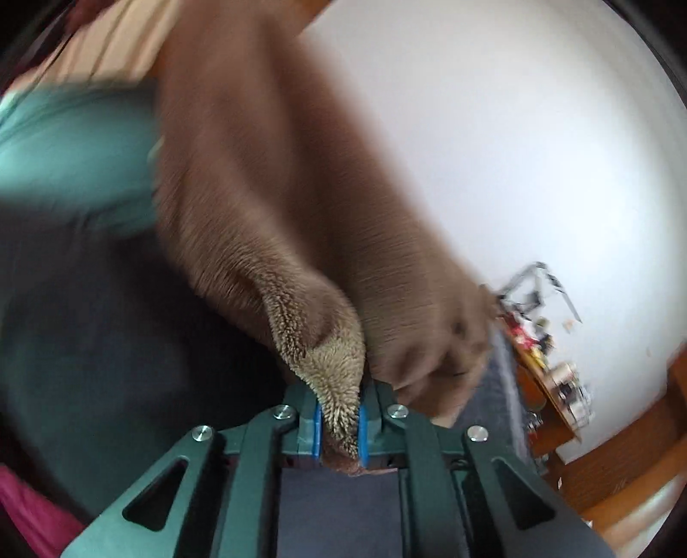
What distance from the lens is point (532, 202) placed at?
4.402ft

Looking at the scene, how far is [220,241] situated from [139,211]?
117mm

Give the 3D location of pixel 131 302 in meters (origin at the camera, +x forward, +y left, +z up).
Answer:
(0.111, 0.111, -0.005)

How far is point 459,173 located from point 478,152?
0.202 metres

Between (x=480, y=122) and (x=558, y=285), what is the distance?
1.299 m

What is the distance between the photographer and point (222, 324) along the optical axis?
14.1cm

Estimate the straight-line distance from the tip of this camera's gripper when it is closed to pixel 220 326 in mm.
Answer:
71

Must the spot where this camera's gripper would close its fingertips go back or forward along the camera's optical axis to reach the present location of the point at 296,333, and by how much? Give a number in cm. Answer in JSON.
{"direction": "back", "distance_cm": 3.5}

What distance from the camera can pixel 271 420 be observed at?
7.6 cm

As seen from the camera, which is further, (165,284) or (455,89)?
(455,89)

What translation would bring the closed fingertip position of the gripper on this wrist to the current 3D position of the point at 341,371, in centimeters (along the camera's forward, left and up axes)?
(-3.6, 0.0, 0.9)

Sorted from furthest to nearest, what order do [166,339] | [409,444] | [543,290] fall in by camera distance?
[543,290], [166,339], [409,444]

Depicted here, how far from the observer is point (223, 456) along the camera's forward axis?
6.6 cm

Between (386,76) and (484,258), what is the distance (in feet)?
4.642

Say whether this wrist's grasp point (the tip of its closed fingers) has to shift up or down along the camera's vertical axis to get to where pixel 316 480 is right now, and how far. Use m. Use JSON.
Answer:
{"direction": "down", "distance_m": 0.065}

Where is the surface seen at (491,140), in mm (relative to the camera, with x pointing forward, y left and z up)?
(1267, -975, 978)

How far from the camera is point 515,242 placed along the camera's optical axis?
150.7 centimetres

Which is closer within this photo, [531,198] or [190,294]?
[190,294]

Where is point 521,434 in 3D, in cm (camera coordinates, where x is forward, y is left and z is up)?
(33.7, -32.7, -24.9)

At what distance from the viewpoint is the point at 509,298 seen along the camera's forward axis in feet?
5.483

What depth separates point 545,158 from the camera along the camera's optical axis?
1170 millimetres

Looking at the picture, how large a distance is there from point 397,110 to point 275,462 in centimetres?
183.4

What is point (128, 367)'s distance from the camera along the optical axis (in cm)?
9.3

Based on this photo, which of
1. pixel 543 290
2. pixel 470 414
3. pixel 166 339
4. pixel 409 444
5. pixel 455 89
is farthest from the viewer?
pixel 543 290

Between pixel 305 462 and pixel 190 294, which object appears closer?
pixel 305 462

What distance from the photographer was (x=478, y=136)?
4.224 feet

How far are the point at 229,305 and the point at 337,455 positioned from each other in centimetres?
7.2
